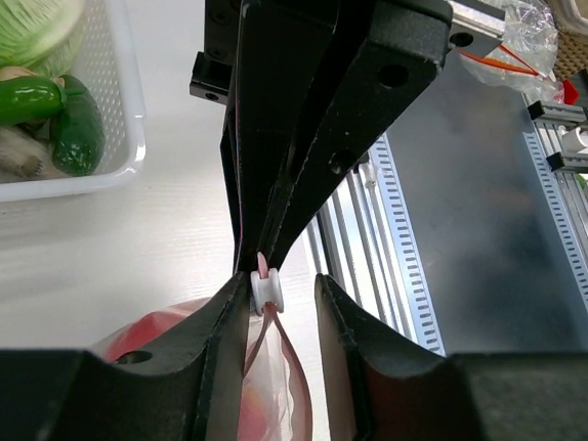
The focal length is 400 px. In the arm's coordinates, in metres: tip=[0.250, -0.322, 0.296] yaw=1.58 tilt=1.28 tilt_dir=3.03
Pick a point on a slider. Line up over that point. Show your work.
Slider: at (267, 291)
Where the gripper would land: (176, 353)
Gap right in the picture ≈ -0.010 m (measured in the arm's xy plane; from this camera angle, the point appears right of the landing spot)
Gap up in the picture ≈ -0.006 m (measured in the arm's xy plane; from this camera angle, the point appears above the landing spot)
Picture right, in the arm's axes = (cos(yaw), sin(yaw)) = (cos(1.58), sin(1.58)) = (-0.009, 1.000)
Picture up, in the arm's axes = (-sin(yaw), cos(yaw)) = (-1.000, -0.009)
Move = gap right · picture right + gap up · picture up = -0.010 · (-0.009, 1.000) + (-0.006) · (-1.000, -0.009) = (0.006, -0.010) m
Target = tip + move = (0.250, -0.322) + (0.006, -0.010) = (0.256, -0.332) m
Distance to move = √(0.006² + (-0.010)²) = 0.012 m
Already lined up (within 0.02 m)? 0.012 < 0.02, so yes
